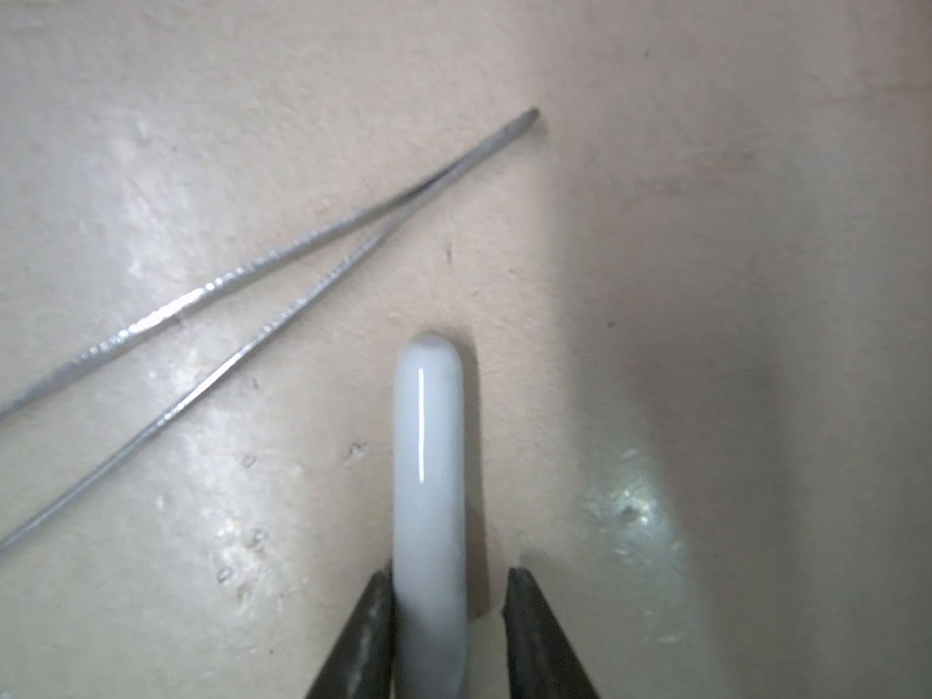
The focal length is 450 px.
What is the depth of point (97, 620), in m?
0.092
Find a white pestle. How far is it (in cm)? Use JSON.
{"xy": [431, 682], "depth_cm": 8.1}
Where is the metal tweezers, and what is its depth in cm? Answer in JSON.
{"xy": [431, 185], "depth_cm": 8.4}
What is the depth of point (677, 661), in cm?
11.0
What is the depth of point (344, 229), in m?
0.087
